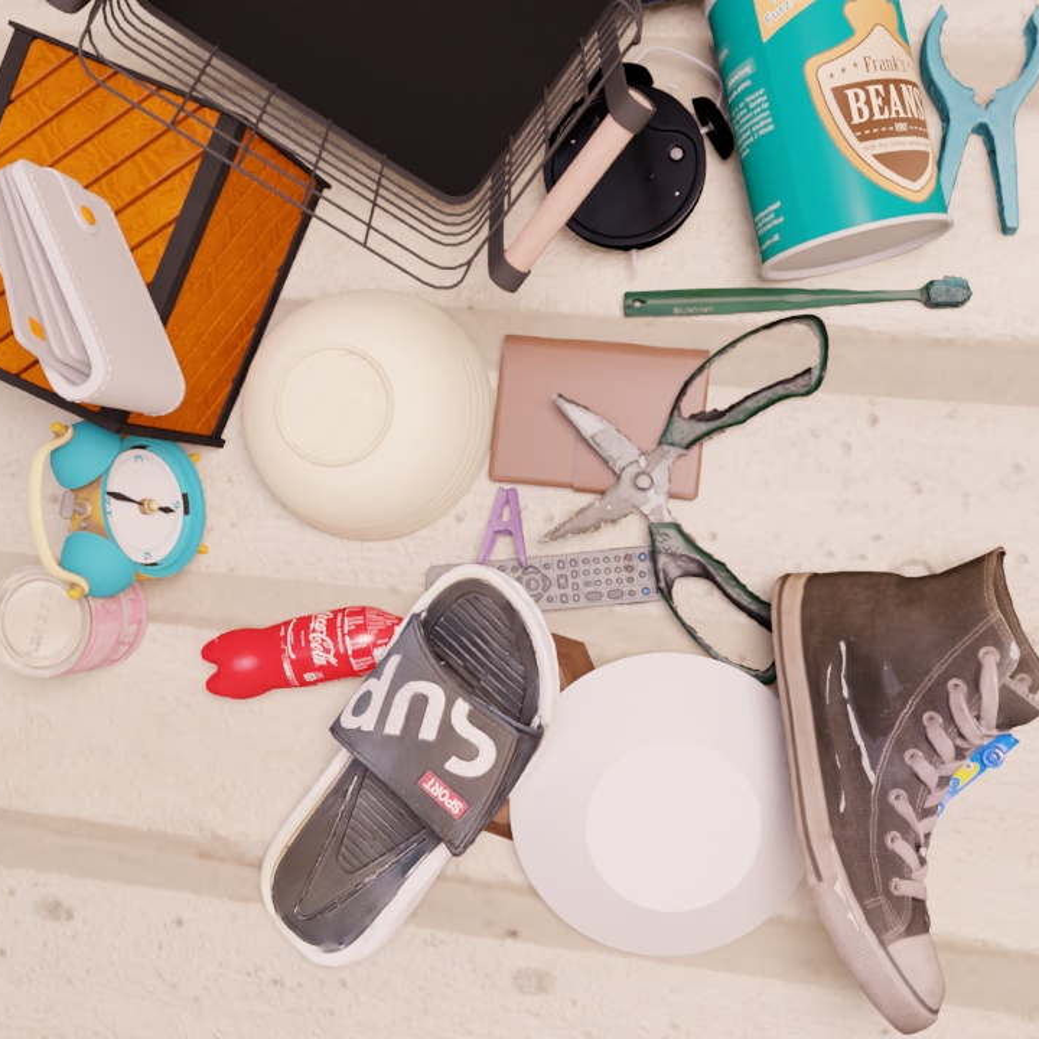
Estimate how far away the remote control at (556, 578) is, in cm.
76.3
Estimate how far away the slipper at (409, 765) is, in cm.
73.1
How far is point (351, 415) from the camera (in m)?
0.716
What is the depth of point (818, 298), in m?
0.727
